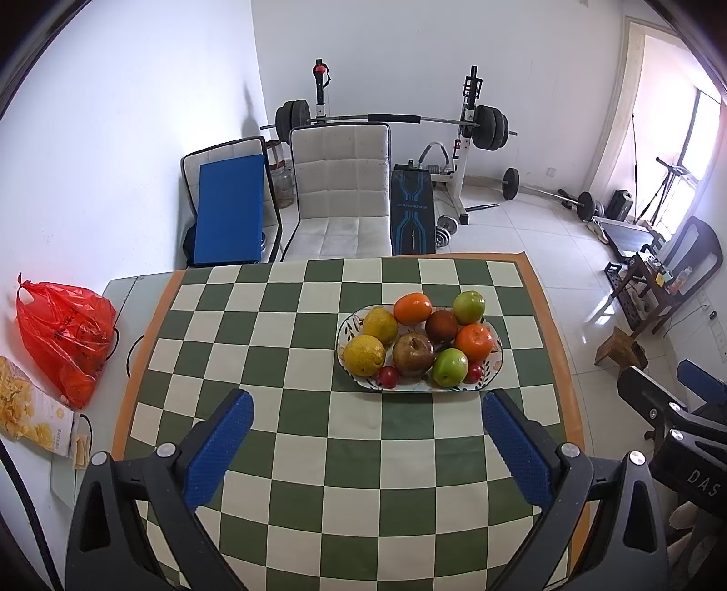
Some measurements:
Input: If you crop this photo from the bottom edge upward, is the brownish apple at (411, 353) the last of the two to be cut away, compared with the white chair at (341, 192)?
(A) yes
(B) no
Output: (B)
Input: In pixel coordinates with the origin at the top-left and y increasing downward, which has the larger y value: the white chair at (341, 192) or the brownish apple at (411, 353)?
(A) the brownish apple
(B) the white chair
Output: (A)
